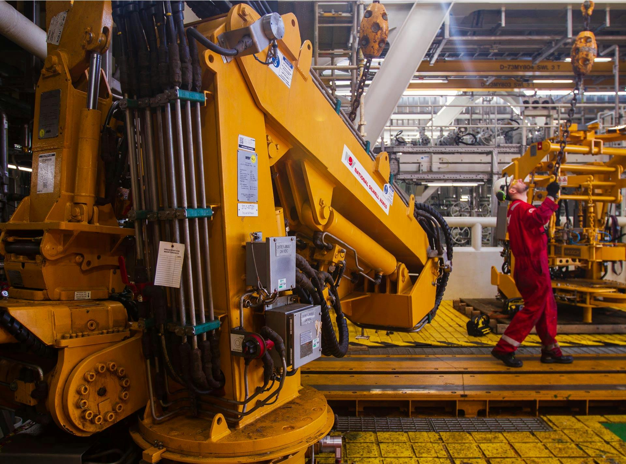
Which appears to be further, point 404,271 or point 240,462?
point 404,271

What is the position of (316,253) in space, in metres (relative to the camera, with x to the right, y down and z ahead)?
(0.02, 0.15, 3.01)

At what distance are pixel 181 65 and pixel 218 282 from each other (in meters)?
0.99

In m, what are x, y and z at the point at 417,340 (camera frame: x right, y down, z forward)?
(1.17, 1.21, 4.86)

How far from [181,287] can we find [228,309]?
24cm

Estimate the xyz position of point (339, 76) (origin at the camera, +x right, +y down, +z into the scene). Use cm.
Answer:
(43, -253, 707)

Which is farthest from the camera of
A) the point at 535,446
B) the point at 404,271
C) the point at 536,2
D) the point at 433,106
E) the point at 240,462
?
the point at 433,106

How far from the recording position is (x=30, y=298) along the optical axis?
2.14 meters

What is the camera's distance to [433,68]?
10.1 meters

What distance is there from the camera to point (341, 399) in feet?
11.2

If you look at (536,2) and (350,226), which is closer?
(350,226)

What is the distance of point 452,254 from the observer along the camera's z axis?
4336 mm

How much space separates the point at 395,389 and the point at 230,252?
7.03 ft

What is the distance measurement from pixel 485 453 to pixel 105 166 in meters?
2.91

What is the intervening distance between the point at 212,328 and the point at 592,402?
3302 millimetres

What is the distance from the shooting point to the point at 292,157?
2.58 meters

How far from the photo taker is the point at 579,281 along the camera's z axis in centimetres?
621

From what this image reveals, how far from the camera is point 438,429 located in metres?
3.18

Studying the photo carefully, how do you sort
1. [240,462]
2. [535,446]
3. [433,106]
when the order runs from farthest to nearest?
[433,106] > [535,446] > [240,462]

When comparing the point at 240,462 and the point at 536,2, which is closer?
the point at 240,462

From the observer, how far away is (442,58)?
33.7 feet

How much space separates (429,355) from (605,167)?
442 cm

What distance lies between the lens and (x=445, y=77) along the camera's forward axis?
10.8 metres
